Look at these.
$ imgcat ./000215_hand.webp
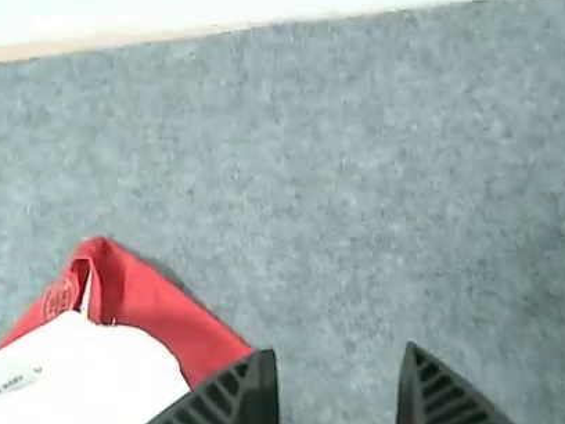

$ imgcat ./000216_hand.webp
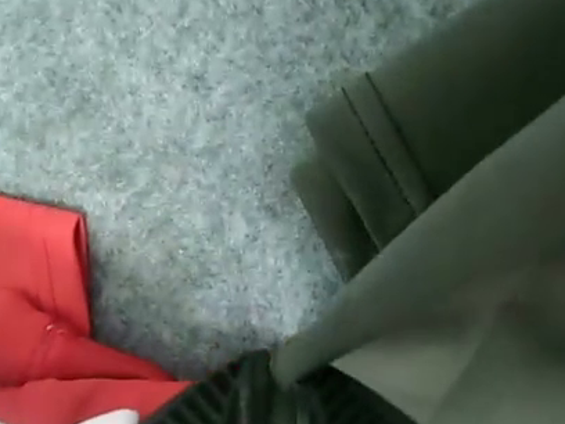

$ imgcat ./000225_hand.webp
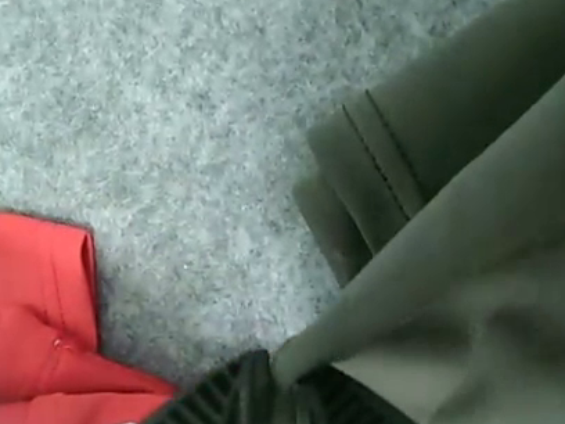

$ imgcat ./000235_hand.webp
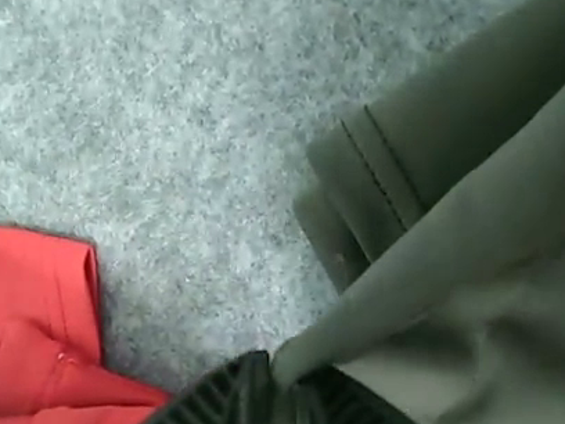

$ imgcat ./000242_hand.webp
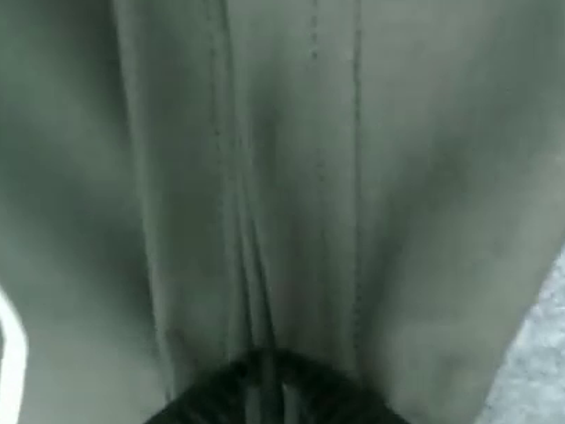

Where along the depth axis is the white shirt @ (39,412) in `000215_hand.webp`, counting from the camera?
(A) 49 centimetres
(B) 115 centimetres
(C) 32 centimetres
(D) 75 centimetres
(C)
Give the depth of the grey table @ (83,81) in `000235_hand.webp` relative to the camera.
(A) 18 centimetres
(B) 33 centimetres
(A)
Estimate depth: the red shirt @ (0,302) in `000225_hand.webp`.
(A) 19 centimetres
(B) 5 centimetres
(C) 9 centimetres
(A)
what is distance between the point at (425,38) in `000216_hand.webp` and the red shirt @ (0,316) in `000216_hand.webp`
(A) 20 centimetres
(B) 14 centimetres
(B)
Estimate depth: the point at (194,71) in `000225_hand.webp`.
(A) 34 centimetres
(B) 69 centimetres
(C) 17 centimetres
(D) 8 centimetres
(C)
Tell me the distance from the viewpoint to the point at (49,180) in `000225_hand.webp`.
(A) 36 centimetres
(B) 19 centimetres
(B)
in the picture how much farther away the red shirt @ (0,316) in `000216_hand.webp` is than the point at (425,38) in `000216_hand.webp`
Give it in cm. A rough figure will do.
3 centimetres
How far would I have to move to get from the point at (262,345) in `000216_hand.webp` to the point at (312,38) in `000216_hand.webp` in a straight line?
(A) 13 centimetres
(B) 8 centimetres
(B)
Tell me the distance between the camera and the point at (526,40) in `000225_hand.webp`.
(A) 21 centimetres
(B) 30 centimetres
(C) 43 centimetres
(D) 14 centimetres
(D)
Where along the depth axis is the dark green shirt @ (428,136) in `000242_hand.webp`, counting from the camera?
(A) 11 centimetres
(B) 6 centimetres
(A)
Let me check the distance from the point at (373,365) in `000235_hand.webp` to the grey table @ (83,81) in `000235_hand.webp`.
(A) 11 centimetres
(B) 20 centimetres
(A)
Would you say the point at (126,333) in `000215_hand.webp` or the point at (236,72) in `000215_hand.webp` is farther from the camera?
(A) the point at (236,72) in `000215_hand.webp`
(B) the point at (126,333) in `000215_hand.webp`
(A)
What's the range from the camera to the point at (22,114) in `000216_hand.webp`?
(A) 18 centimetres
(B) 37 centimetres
(A)
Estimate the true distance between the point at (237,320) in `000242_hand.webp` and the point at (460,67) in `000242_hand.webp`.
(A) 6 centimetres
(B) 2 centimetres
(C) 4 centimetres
(A)
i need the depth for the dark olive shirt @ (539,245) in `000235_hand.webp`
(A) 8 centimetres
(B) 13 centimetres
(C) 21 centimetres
(B)
